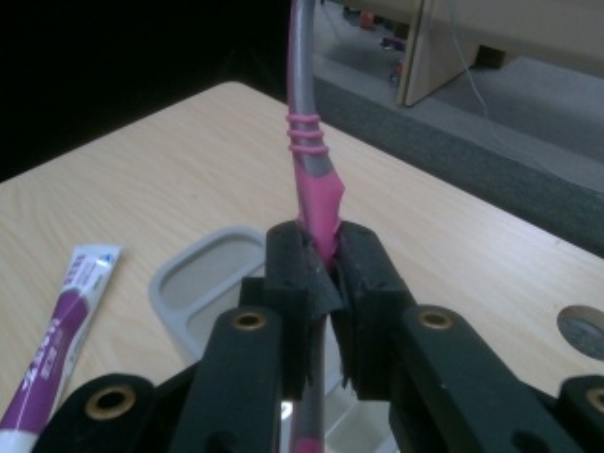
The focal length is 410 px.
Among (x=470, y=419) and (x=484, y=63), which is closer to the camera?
(x=470, y=419)

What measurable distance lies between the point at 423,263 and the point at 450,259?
26 millimetres

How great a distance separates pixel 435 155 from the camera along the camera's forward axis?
1621 mm

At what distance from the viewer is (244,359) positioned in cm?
6.0

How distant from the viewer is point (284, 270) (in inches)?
3.23

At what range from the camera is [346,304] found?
3.28 inches

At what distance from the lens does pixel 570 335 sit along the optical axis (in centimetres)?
34.3

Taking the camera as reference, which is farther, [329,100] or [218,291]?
[329,100]

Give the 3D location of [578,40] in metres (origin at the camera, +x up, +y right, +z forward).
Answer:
(0.584, 0.865, 1.330)

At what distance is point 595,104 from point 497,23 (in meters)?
0.764

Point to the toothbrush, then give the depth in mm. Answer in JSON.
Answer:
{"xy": [312, 178], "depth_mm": 94}

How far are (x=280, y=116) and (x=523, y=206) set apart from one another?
1.165 m

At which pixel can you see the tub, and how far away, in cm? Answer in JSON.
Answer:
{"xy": [204, 274], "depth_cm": 24.0}

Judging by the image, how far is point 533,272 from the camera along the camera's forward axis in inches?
14.96

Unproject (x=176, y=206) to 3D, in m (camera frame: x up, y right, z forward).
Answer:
(0.021, -0.135, 0.433)

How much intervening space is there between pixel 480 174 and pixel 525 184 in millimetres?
152

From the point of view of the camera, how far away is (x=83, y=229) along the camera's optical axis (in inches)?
16.09

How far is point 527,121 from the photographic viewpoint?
178.3cm

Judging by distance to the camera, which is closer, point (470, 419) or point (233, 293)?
point (470, 419)
